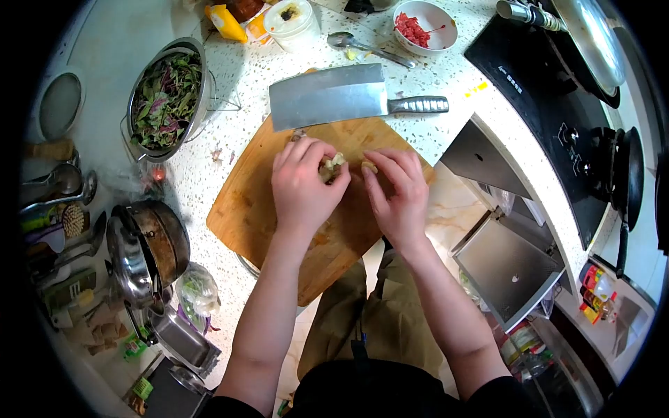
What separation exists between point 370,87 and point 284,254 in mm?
289

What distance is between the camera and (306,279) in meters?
0.42

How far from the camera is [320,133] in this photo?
1.133 ft

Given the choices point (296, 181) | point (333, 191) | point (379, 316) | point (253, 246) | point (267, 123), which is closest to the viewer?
point (296, 181)

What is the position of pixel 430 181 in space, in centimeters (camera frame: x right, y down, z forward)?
(14.5, -3.5, 34.9)

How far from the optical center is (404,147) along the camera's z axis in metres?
0.34

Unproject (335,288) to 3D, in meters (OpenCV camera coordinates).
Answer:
(-0.039, 0.298, 0.700)

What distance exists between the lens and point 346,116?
33.3 cm

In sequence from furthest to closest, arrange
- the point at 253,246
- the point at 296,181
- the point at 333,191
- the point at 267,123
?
the point at 253,246 → the point at 267,123 → the point at 333,191 → the point at 296,181

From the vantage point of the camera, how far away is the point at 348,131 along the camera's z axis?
34.2 cm

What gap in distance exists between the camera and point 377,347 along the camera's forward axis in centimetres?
43.3

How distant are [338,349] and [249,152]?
0.49 meters

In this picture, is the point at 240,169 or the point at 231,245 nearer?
the point at 240,169

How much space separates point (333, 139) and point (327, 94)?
0.08 metres

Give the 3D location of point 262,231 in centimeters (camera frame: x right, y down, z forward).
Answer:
(-16.3, 5.7, 39.4)

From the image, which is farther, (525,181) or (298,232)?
(525,181)

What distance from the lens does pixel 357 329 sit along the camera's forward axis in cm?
48.3

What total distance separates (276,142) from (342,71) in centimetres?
16.7

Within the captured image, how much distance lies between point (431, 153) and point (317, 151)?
0.678ft

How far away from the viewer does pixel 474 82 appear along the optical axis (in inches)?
12.28

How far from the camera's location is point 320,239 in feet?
1.29

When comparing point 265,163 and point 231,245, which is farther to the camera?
point 231,245

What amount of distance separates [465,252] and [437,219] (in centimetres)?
27.4
